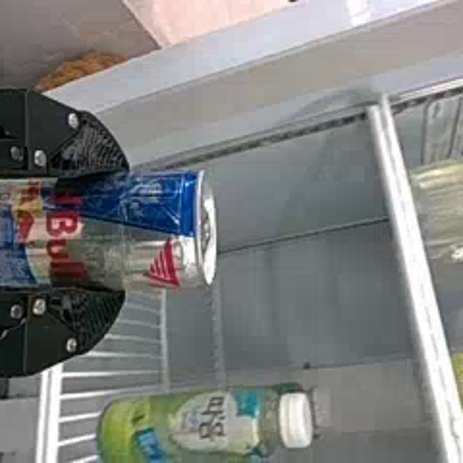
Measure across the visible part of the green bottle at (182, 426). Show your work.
Real span ~ 17.9 cm
Opposite edges: (98, 430), (311, 421)
Span in the image = sqrt((311 - 98)**2 + (430 - 421)**2) = 213 px
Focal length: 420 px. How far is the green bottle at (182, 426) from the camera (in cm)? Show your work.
Distance from the camera = focal length * real span / span in the image = 420 * 17.9 / 213 = 35.3 cm
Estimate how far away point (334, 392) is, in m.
0.565
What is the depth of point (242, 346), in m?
0.648
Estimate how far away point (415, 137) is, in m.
0.388
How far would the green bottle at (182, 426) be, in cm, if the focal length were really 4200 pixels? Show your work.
Distance from the camera = focal length * real span / span in the image = 4200 * 17.9 / 213 = 353.0 cm
